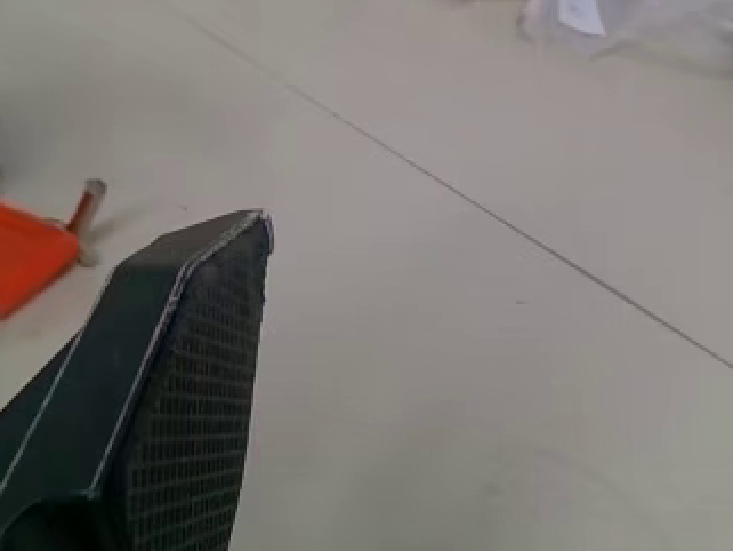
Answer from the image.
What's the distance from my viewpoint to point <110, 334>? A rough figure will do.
I'd say 7 centimetres.
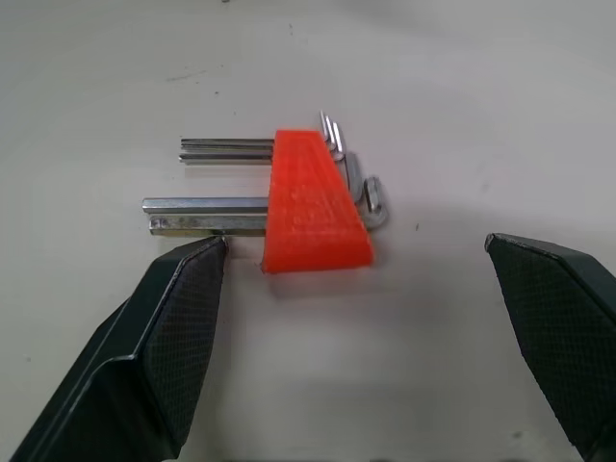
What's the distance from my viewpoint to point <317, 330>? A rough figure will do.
I'd say 9 centimetres.
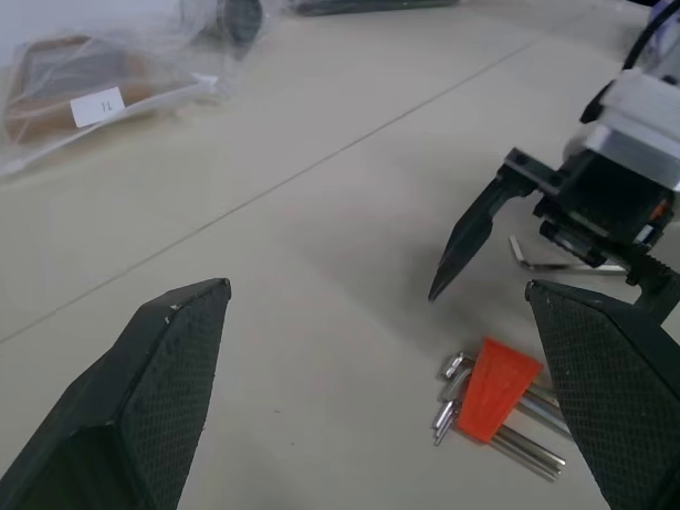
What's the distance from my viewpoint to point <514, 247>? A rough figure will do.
I'd say 26 centimetres.
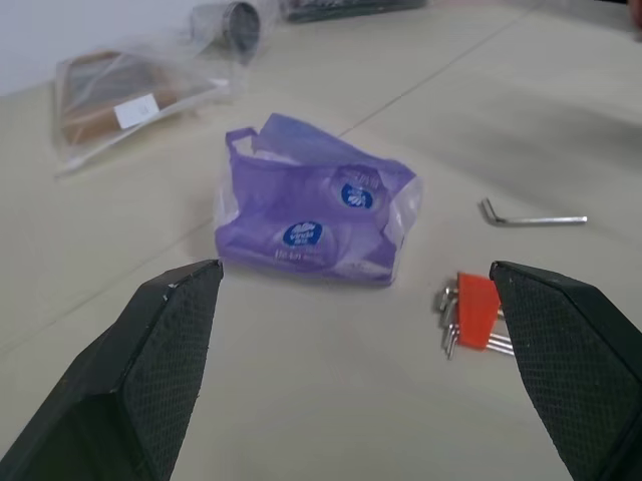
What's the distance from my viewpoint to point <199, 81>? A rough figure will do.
I'd say 40 centimetres.
